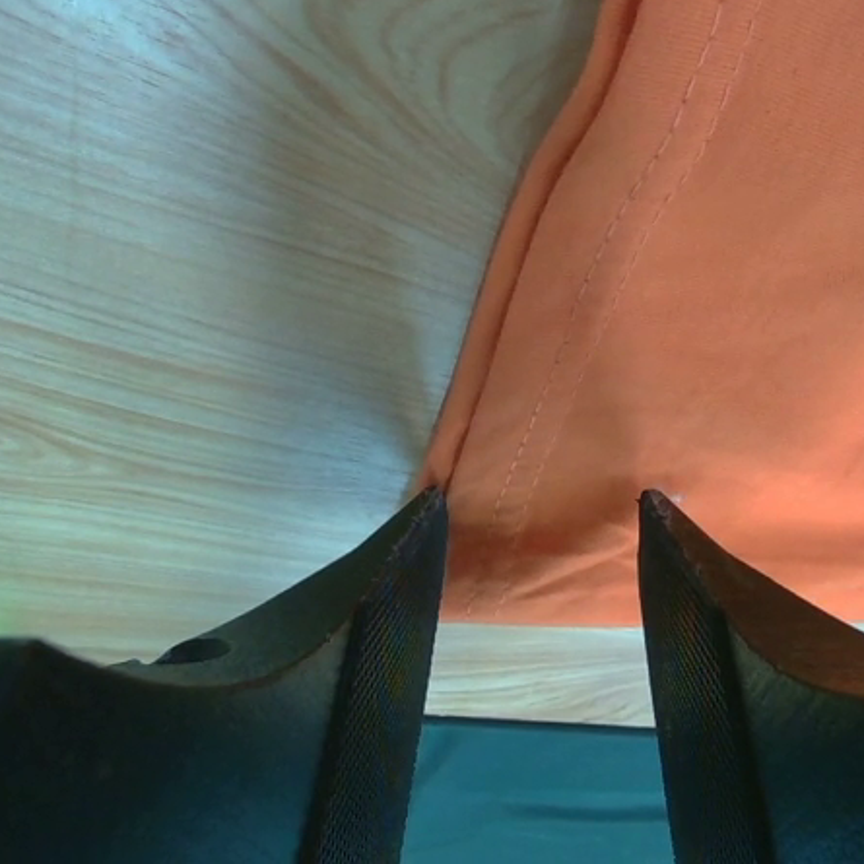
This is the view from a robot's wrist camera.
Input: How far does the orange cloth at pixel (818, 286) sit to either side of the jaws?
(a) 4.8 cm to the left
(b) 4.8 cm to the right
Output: b
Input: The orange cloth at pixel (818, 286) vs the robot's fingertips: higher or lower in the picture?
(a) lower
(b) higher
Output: b
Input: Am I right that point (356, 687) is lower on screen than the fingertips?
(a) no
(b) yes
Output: b
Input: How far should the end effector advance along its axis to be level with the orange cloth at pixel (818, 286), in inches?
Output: 0.7 in.
